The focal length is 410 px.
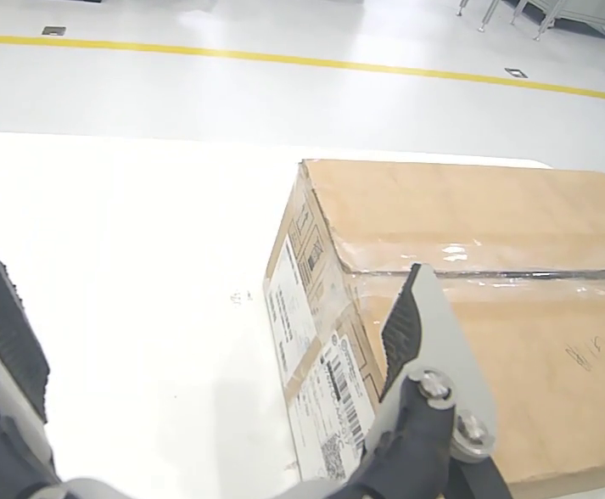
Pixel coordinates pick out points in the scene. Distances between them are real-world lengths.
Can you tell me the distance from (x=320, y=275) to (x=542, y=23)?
4335 millimetres

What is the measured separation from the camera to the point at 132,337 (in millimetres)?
362

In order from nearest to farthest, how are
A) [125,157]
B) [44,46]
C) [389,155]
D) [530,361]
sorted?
1. [530,361]
2. [125,157]
3. [389,155]
4. [44,46]

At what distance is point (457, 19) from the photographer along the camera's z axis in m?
3.471

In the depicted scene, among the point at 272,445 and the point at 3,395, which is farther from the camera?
the point at 272,445

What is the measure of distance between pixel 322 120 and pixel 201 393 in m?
1.780

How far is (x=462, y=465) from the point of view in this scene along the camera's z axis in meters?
0.090

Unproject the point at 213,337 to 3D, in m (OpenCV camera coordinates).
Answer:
(-0.086, 0.086, 0.390)

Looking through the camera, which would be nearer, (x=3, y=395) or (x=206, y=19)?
(x=3, y=395)

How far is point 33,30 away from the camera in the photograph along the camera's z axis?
188.1cm

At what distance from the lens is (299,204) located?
333 millimetres

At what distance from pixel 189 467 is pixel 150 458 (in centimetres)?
3.2

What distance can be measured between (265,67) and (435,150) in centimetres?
97.0

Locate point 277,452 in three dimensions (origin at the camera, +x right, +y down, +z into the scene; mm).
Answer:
(-19, 169, 338)

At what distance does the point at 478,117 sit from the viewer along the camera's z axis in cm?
238.6

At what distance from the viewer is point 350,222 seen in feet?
0.974

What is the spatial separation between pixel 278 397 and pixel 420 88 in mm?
2416

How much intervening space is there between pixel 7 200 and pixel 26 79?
64.49 inches

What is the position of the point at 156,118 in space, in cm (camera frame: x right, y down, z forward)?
(-61.2, -56.5, 164.5)

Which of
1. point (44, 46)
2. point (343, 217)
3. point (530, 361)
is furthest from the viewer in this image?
point (44, 46)

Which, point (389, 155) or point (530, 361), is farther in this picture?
point (389, 155)

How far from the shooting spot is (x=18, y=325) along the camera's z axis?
9.0cm

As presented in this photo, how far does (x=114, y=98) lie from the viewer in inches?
65.76
